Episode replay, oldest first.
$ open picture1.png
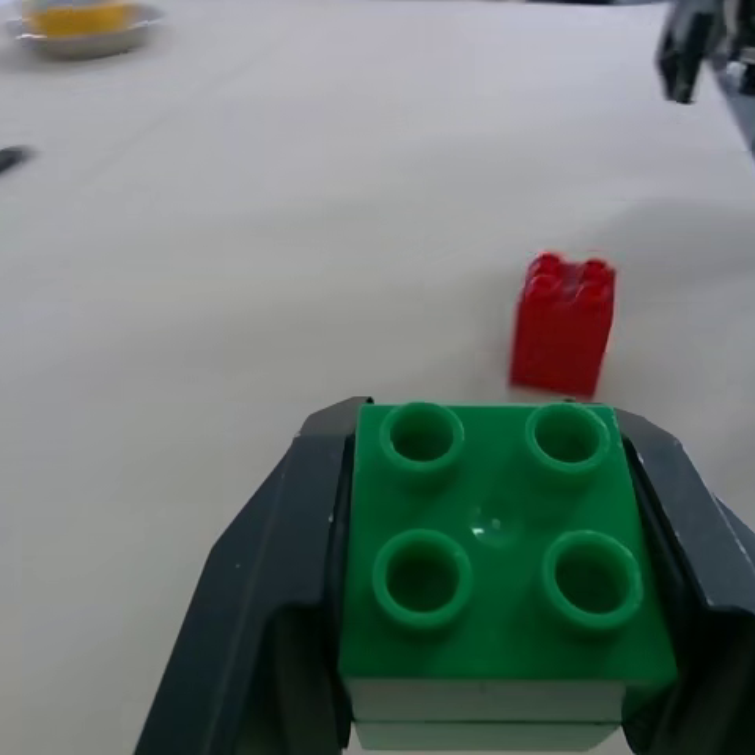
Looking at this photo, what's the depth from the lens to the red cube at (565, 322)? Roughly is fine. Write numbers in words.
Eight inches
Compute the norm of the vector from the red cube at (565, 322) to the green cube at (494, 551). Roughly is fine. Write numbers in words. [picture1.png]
Six inches
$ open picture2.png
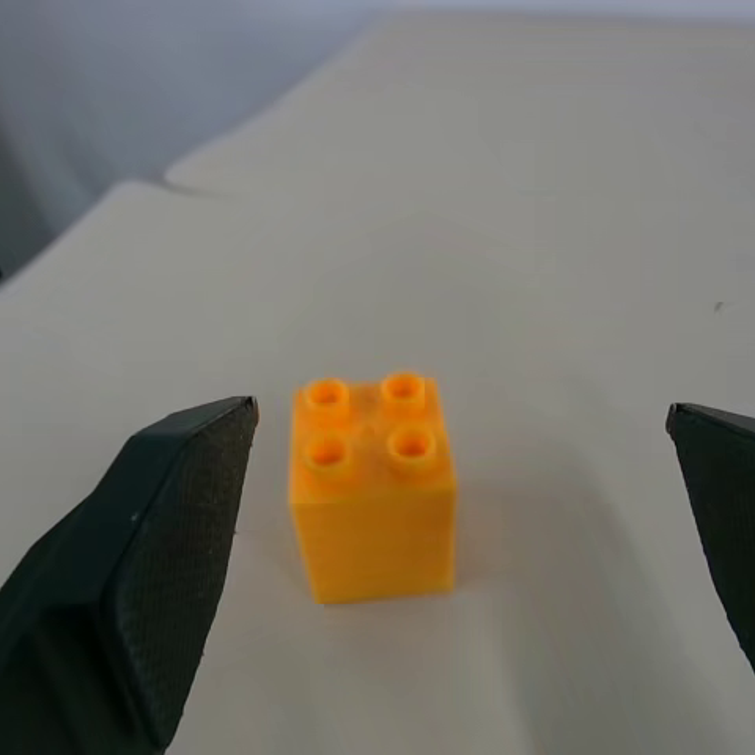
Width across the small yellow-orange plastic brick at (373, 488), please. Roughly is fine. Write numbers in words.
One inch
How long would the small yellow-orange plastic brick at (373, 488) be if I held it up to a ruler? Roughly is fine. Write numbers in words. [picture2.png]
Two inches
